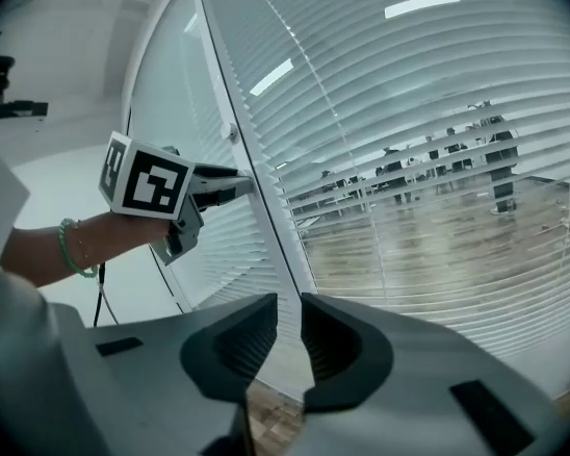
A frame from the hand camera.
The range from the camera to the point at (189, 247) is 8.4 in.
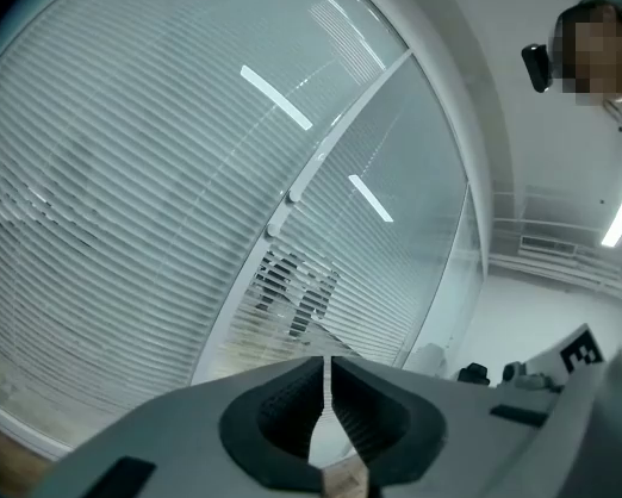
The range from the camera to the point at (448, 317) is 54.5 in.
